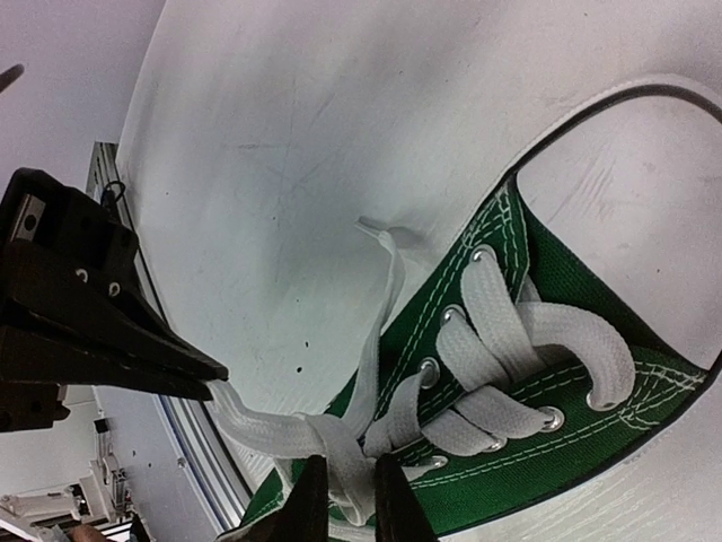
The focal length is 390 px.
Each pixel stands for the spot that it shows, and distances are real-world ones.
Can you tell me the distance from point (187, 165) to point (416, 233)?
0.238 m

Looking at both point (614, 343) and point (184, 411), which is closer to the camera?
point (614, 343)

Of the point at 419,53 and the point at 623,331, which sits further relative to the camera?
the point at 419,53

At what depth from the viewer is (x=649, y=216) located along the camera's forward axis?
6.6 centimetres

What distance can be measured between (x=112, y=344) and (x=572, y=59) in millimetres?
181

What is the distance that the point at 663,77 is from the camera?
8.6 centimetres

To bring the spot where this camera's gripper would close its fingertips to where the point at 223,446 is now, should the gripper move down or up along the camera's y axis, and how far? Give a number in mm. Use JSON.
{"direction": "down", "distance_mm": 96}

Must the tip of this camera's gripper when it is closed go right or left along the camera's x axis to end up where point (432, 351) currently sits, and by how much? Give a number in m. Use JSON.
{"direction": "right", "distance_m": 0.020}

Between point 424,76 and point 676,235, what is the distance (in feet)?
0.398

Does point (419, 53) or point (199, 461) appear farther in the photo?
point (199, 461)

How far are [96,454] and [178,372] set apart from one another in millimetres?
914

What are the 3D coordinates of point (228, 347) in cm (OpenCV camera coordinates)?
(-9.1, 5.5, 27.1)

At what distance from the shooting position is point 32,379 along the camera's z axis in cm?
9.2

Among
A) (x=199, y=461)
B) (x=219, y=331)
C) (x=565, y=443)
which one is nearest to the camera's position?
(x=565, y=443)

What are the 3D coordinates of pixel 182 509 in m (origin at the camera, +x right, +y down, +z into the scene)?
(-0.201, 0.281, 0.370)

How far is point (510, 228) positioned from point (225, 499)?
1.042ft

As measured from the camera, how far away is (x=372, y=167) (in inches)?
6.78

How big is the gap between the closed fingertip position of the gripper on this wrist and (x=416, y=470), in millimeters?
17

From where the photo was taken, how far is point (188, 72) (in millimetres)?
313

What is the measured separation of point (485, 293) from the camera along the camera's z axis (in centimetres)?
8.7

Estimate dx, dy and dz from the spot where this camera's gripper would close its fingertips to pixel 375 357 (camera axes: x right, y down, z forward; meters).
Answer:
(0.005, -0.024, 0.028)

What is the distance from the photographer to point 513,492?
100mm

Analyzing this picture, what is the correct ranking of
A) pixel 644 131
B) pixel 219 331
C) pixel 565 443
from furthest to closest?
pixel 219 331
pixel 565 443
pixel 644 131

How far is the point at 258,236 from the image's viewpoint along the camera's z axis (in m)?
0.235

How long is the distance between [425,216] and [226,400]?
0.102 m

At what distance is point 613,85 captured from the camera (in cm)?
9.9

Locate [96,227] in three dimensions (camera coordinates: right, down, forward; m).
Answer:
(-0.113, -0.019, 0.145)
